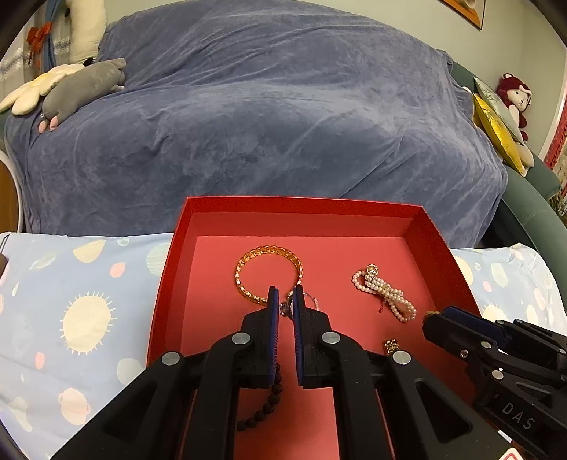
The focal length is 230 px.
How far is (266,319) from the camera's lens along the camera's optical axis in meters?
0.09

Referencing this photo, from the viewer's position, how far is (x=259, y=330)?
0.280 ft

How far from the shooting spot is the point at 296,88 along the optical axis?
2.263ft

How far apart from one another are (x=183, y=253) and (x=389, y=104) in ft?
2.97

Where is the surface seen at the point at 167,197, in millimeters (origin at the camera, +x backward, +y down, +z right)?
(-609, -97, -343)

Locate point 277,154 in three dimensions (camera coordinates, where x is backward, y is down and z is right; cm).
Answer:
(-57.0, -19.8, -1.7)

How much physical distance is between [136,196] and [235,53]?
660 mm

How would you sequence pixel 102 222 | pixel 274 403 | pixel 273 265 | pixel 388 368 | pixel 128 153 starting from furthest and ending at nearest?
pixel 102 222 > pixel 128 153 > pixel 273 265 > pixel 274 403 > pixel 388 368

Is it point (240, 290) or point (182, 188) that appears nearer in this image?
point (240, 290)

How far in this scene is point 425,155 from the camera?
599 millimetres

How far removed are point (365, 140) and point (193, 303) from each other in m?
0.59

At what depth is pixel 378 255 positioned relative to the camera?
8.79 inches

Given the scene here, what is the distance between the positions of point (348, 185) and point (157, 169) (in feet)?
1.79

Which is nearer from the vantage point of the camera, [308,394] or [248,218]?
[308,394]

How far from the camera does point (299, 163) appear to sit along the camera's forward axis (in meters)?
0.59

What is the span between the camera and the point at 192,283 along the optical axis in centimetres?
18.1

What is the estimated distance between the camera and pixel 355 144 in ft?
1.88

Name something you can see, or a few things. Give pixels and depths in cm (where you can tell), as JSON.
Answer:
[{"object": "gold bangle", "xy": [268, 274]}, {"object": "blue-draped sofa", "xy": [268, 101], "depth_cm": 55.6}, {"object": "pale blue sun-and-planet cloth", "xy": [84, 285]}, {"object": "red tray", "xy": [187, 226], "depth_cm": 18.4}]
